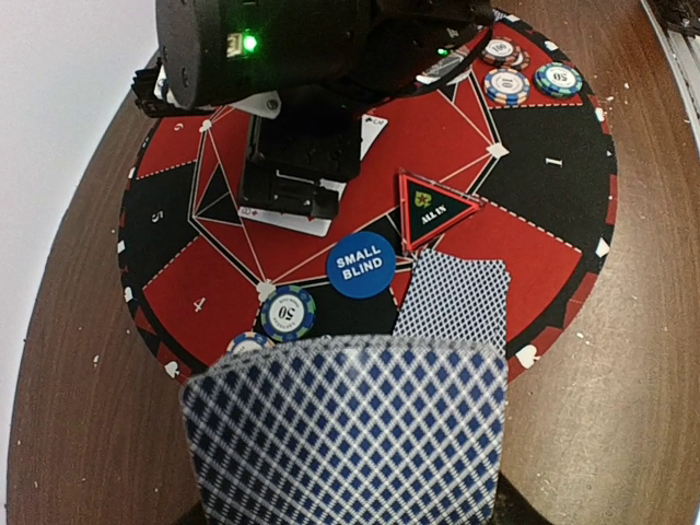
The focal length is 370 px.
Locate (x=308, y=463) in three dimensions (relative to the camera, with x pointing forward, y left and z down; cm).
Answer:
(6.4, 1.0, 3.6)

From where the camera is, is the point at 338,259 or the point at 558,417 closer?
the point at 558,417

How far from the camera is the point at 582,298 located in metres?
0.213

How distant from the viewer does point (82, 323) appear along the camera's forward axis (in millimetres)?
311

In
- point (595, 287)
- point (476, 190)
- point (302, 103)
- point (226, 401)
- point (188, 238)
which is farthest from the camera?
point (188, 238)

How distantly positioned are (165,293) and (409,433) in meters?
0.288

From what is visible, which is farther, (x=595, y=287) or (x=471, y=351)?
(x=595, y=287)

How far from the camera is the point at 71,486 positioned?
0.257 m

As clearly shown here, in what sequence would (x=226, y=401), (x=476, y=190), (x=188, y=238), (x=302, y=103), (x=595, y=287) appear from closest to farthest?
(x=226, y=401)
(x=302, y=103)
(x=595, y=287)
(x=476, y=190)
(x=188, y=238)

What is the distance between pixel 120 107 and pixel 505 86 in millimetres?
506

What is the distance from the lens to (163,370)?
271 mm

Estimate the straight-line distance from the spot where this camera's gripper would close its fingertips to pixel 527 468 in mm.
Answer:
158

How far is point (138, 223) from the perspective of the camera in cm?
32.6

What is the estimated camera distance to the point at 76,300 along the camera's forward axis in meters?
0.324

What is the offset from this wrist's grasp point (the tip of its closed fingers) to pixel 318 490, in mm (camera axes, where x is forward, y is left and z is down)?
(-28, 9, -10)

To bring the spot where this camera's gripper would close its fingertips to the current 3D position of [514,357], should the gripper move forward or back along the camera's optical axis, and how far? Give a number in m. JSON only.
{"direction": "forward", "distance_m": 0.121}

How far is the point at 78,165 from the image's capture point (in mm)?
401

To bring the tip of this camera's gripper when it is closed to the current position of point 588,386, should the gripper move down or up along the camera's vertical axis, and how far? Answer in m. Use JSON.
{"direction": "down", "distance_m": 0.019}

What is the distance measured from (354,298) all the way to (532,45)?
0.298m

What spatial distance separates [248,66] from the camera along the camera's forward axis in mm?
92

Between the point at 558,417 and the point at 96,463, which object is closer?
the point at 558,417

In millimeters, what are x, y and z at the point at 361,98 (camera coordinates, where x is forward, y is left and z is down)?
(168, -1, -86)

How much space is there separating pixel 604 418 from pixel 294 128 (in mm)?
262

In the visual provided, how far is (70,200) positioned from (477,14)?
0.518 meters

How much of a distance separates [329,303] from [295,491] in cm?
19.0

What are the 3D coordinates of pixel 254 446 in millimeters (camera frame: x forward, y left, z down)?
(62, 20, 33)

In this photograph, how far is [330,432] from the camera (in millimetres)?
64
